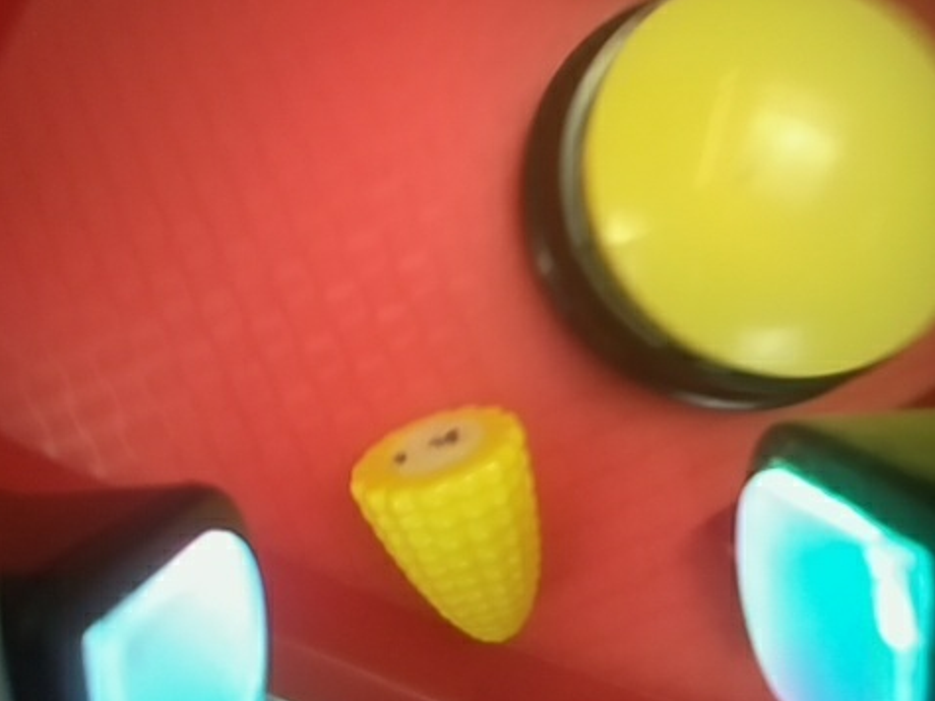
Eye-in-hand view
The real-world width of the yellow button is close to 7.1 centimetres.
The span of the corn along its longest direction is 4.1 centimetres.
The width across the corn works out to 2.8 centimetres.
